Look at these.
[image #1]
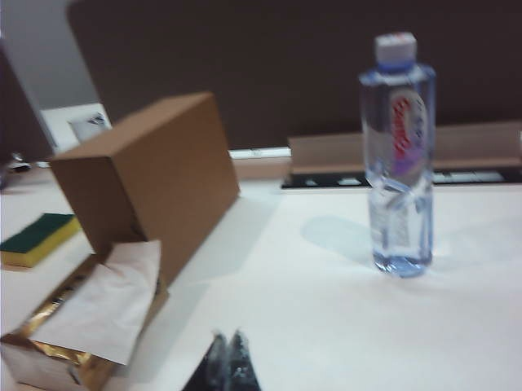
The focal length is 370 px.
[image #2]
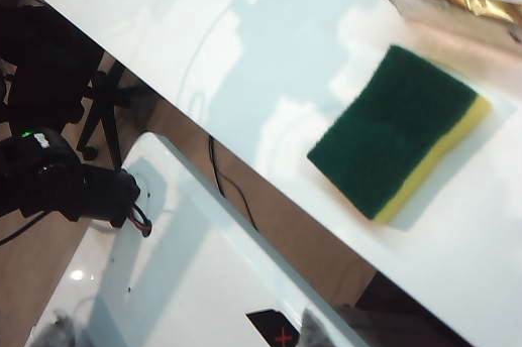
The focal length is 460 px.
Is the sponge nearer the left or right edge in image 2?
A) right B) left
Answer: A
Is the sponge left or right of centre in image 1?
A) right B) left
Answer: B
